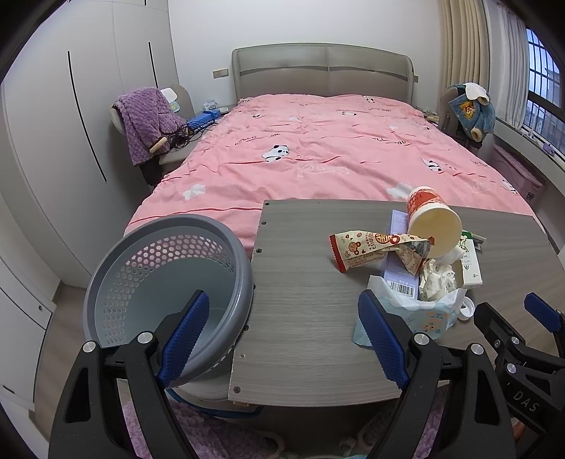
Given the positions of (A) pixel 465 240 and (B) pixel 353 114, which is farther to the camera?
(B) pixel 353 114

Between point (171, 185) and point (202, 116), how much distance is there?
1.188 meters

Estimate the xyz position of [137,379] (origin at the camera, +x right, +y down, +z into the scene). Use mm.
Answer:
(-47, 45, 47)

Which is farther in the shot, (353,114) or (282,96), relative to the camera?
(282,96)

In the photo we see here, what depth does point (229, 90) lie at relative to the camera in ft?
6.163

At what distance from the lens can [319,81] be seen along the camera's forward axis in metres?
1.674

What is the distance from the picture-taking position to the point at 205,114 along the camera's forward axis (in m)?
1.508

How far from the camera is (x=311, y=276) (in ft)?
0.864

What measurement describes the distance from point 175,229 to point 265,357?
9.90 inches

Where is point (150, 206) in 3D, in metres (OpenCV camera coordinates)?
(-0.415, -0.110, 0.582)

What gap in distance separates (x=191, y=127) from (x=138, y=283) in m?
1.358

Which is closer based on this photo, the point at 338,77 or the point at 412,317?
the point at 412,317

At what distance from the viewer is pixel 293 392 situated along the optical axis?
0.560 feet

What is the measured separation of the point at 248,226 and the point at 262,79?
195.0cm

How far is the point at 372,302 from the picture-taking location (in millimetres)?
98

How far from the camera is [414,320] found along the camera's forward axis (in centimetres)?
16.4

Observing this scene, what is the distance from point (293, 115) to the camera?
44.06 inches
